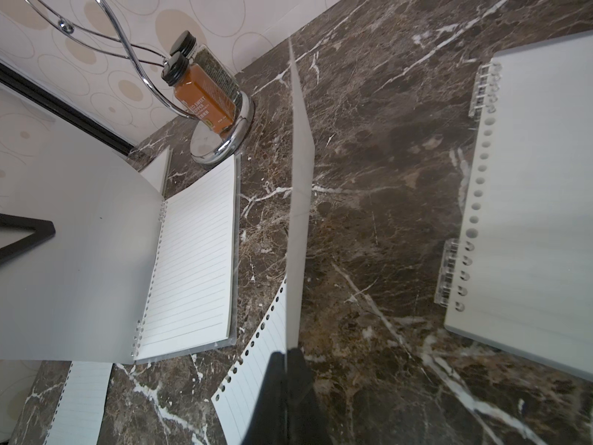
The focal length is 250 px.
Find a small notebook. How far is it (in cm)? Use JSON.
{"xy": [543, 263], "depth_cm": 14.9}
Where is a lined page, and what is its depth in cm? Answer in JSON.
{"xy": [187, 312], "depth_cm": 32.2}
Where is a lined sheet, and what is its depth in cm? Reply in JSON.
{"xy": [76, 422], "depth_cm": 37.8}
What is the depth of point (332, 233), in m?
0.24
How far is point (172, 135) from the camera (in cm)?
61.3
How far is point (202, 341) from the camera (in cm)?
28.7
